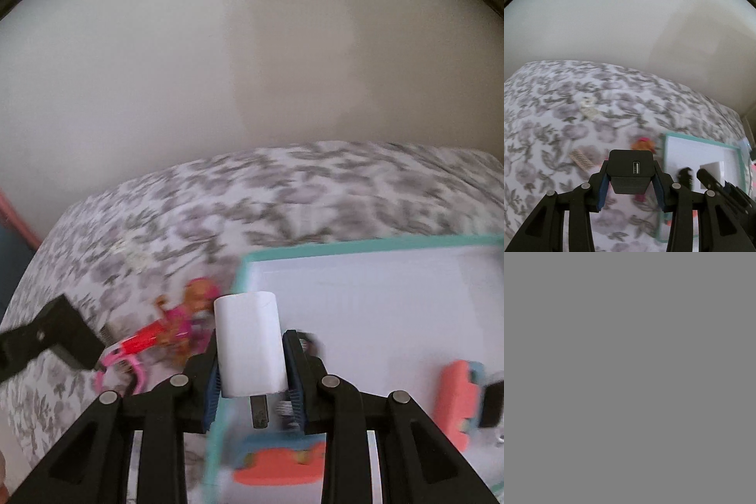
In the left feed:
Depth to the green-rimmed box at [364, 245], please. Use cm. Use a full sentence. Seen from the camera, the green-rimmed box at [364, 245] lies at a depth of 19.4 cm.
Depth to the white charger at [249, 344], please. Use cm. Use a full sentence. Seen from the camera, the white charger at [249, 344] lies at a depth of 8.6 cm.
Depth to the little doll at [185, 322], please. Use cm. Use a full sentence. Seen from the camera, the little doll at [185, 322] lies at a depth of 19.8 cm.
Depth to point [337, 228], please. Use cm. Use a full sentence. Seen from the camera, point [337, 228] lies at a depth of 24.6 cm.
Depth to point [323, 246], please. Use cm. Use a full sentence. Seen from the camera, point [323, 246] lies at a depth of 20.4 cm.
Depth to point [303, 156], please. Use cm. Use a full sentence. Seen from the camera, point [303, 156] lies at a depth of 36.1 cm.
